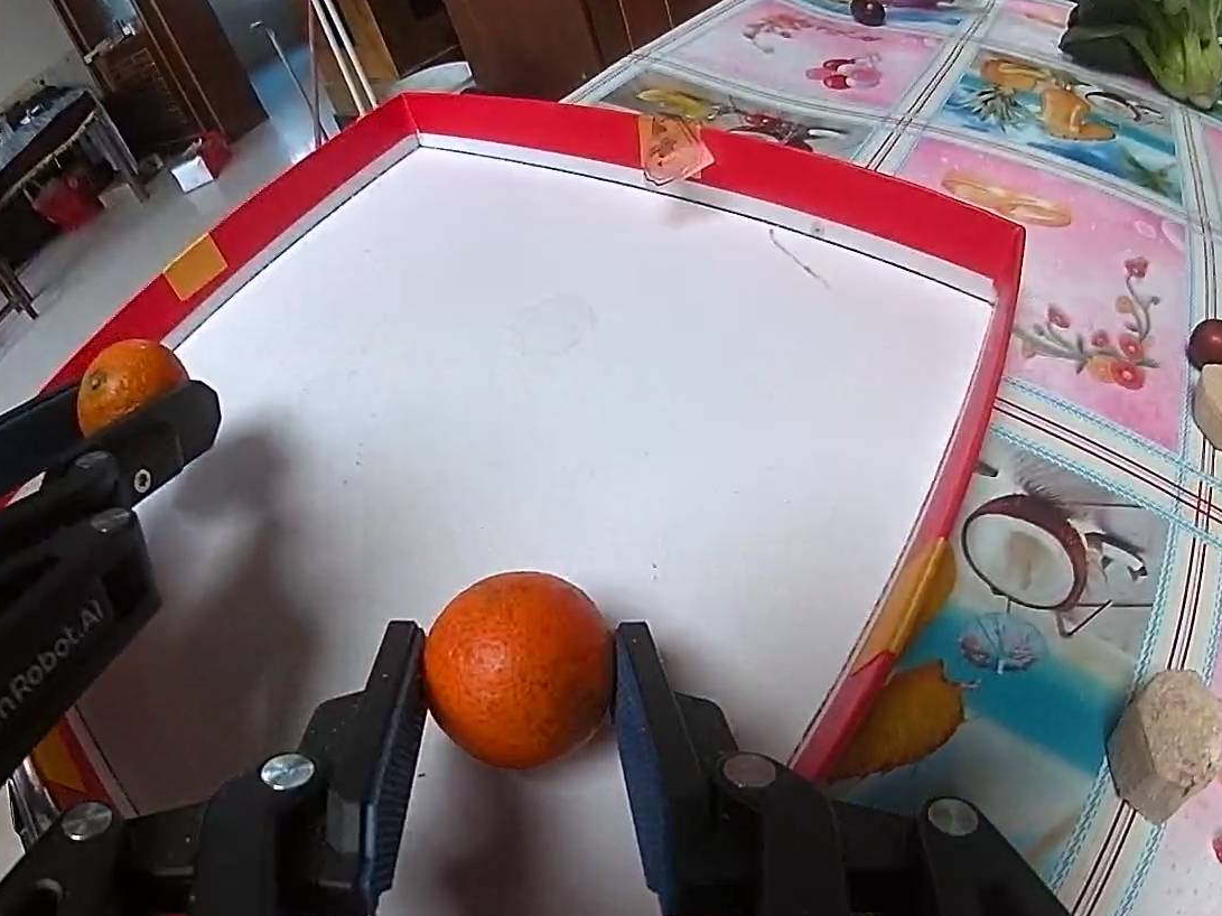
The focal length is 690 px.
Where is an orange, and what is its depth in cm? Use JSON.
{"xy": [521, 646], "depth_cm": 10.3}
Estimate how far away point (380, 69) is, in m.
1.821
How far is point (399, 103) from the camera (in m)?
0.278
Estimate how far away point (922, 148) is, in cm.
22.6
